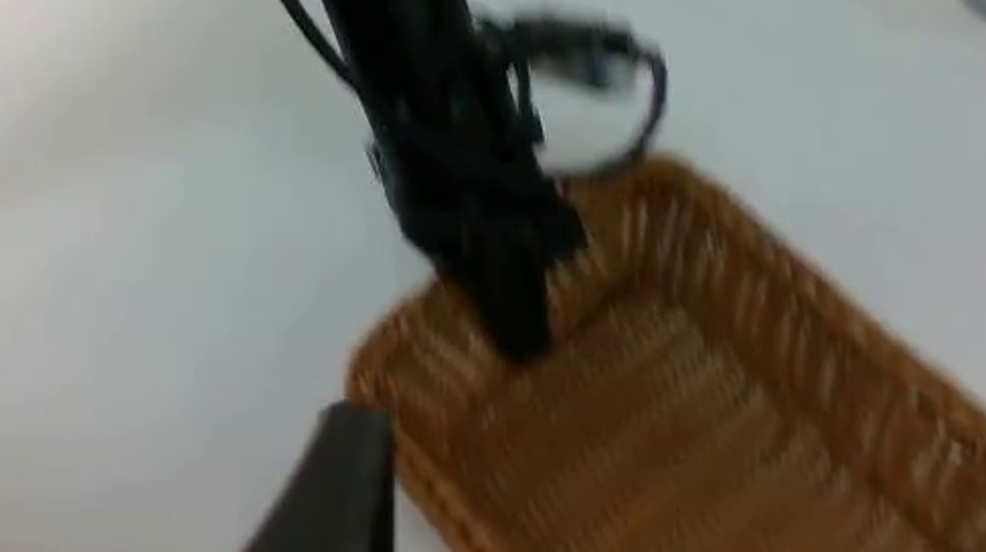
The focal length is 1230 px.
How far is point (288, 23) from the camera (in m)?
0.805
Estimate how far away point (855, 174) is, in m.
0.688
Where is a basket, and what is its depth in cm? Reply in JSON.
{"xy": [705, 421], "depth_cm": 55.8}
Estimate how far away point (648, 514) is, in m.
0.527
